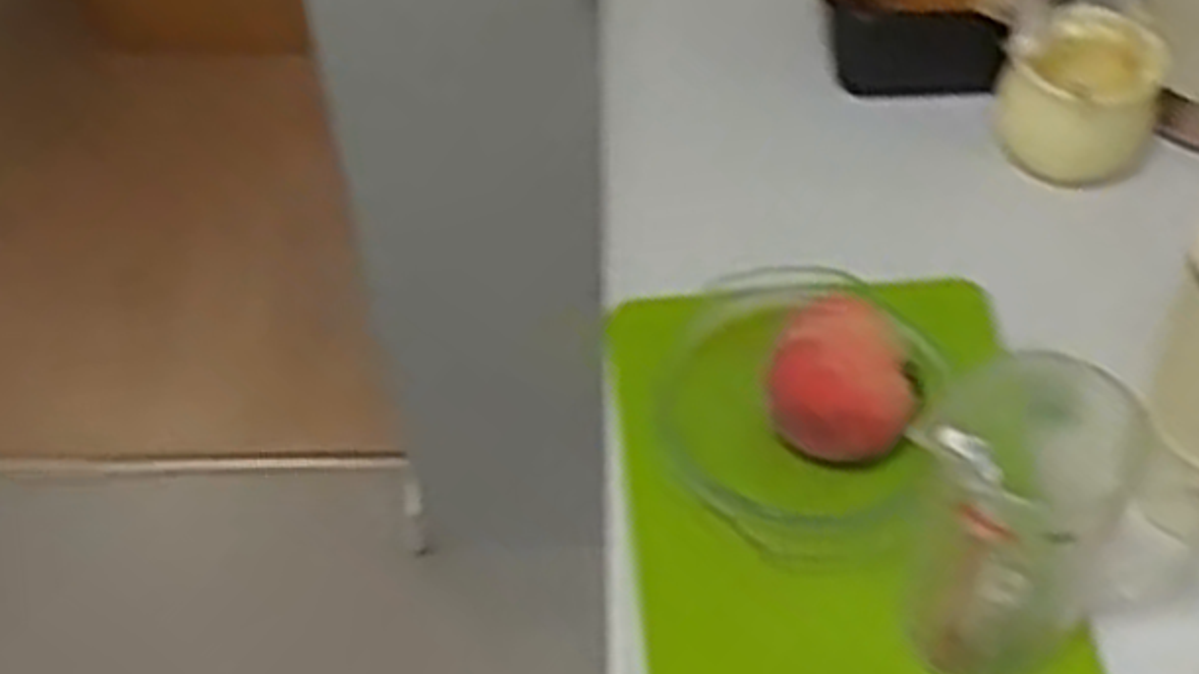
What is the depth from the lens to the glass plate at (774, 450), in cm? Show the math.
Edge pixels: (660, 373), (948, 373)
Real span parallel to the image plane: about 14.4 cm
Span in the image = 948 - 660 = 288 px
Focal length: about 1530 px
Depth = focal length * real span / span in the image = 1530 * 14.4 / 288 = 76.5 cm
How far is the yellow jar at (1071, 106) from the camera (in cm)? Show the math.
Edge pixels: (1080, 4), (1080, 187)
Real span parallel to the image plane: about 10.4 cm
Span in the image = 187 - 4 = 183 px
Depth = focal length * real span / span in the image = 1530 * 10.4 / 183 = 87.0 cm
